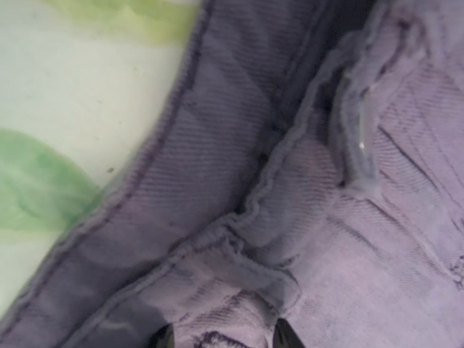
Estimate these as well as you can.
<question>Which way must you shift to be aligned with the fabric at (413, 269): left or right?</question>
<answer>right</answer>
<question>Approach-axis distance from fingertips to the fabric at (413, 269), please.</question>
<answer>about 30 millimetres</answer>
